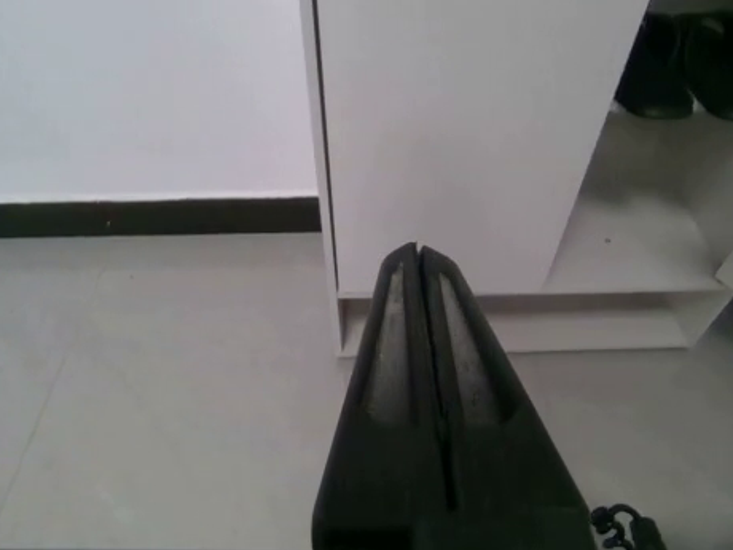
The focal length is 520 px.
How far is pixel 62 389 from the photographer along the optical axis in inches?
28.10

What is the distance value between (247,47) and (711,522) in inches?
32.71

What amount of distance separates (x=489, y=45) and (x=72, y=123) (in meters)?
0.631

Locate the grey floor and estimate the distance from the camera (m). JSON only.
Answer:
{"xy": [107, 408], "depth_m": 0.696}

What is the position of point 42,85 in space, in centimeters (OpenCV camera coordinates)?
(-44.9, -26.2, 72.6)

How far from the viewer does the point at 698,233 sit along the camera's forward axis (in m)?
0.696

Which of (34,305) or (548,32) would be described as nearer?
(548,32)

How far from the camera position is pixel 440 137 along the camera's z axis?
0.483 meters

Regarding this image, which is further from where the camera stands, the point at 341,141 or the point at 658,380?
the point at 658,380

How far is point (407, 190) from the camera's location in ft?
1.721

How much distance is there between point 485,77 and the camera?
44.3cm

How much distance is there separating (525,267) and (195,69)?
0.512 metres

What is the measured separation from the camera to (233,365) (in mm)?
740

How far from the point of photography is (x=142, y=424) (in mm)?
680

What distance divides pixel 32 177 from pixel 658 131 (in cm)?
96.2

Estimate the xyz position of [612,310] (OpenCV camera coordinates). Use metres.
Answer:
(0.368, 0.053, 0.775)

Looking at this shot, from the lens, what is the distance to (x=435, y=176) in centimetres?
51.3

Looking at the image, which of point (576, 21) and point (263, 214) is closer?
point (576, 21)
